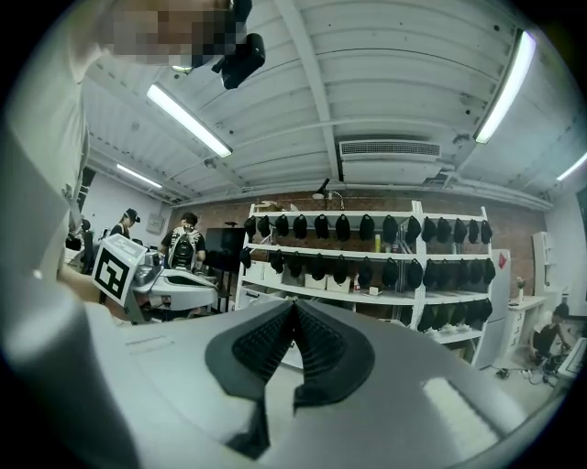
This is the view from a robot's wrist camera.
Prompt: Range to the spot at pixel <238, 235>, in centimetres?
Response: 205.6

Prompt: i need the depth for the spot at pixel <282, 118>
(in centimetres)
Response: 134.9

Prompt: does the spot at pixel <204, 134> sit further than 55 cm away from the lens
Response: Yep.

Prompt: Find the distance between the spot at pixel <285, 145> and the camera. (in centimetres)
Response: 179.4

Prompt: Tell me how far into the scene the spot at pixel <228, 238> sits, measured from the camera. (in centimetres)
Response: 213.3

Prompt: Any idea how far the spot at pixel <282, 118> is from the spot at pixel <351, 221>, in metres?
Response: 1.455

